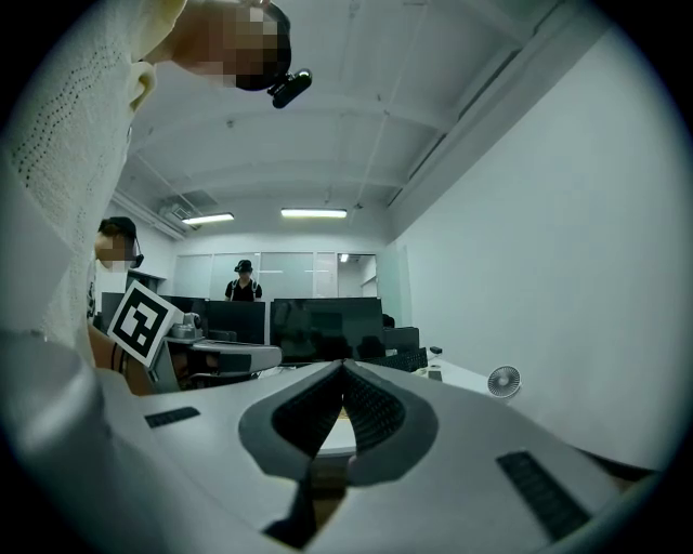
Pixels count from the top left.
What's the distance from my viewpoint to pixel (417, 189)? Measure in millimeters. 2708
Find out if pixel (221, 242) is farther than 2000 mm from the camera Yes
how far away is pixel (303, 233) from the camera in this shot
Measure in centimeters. 355.9
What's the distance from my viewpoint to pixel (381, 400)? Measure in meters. 0.069
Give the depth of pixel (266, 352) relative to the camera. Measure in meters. 0.167
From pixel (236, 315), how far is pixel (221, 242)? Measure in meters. 3.135
